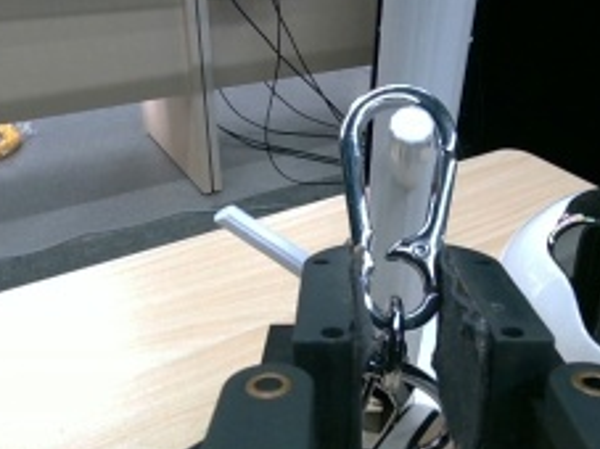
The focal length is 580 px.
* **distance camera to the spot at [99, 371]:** 33.9 cm
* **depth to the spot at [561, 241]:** 25.4 cm
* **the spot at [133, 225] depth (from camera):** 178.4 cm
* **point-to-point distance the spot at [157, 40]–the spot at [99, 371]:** 134.3 cm
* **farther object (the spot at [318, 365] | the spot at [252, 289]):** the spot at [252, 289]
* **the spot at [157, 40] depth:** 153.6 cm
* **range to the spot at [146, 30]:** 151.4 cm
